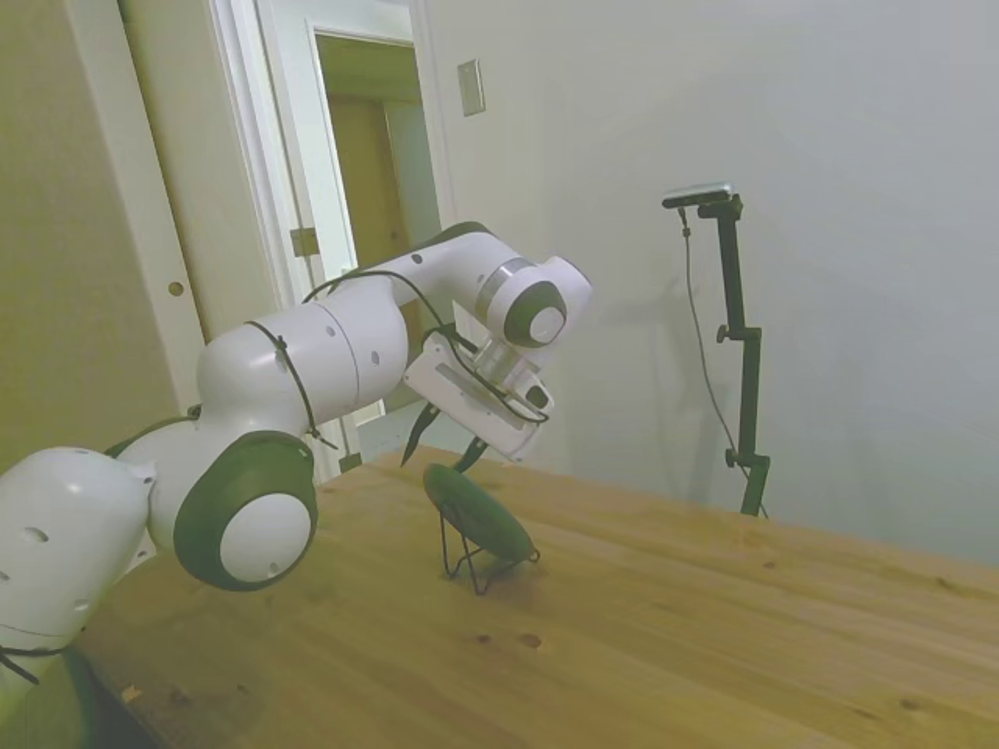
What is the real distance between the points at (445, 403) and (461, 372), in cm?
4.7
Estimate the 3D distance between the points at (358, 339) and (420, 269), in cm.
19.3
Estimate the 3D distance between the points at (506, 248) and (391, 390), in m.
0.25
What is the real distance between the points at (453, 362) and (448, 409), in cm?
6.4
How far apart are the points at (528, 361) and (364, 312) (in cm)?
29.2
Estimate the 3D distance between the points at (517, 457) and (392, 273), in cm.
31.2
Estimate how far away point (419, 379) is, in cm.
81.5
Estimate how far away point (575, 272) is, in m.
0.77
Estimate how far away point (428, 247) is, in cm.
72.2
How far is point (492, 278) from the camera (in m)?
0.70
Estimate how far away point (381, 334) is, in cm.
54.7
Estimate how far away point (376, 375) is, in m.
0.55
